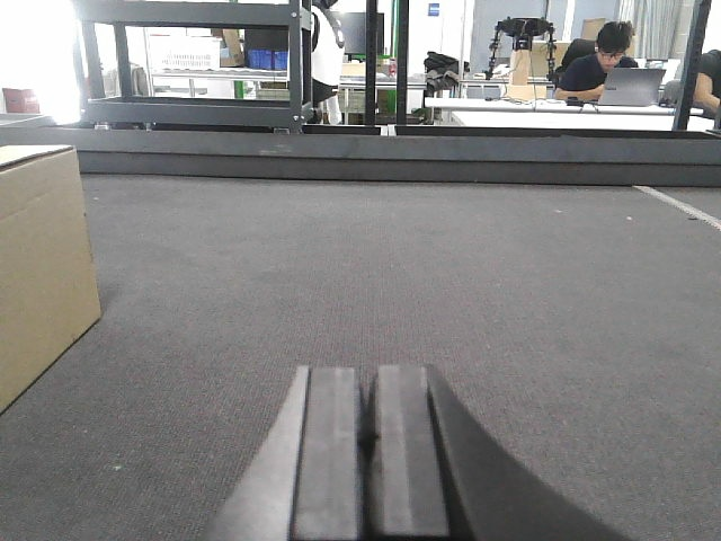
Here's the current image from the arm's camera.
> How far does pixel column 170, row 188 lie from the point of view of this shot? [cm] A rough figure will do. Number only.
95
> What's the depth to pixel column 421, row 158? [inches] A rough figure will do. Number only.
39
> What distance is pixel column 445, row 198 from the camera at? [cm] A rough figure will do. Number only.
90
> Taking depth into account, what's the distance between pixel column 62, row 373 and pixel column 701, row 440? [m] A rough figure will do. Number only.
0.44
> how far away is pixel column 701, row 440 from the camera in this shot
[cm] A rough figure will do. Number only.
35
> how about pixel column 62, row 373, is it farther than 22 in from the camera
Nope
